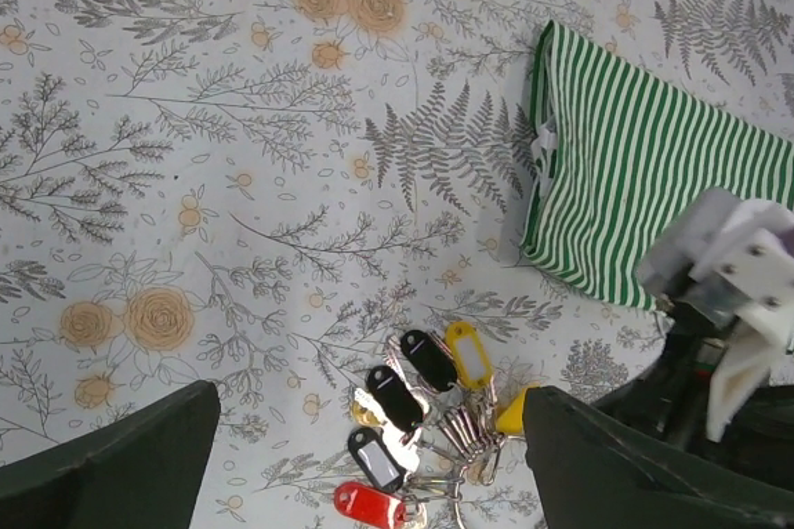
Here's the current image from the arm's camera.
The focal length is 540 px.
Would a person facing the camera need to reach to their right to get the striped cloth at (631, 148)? no
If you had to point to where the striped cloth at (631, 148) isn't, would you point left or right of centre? left
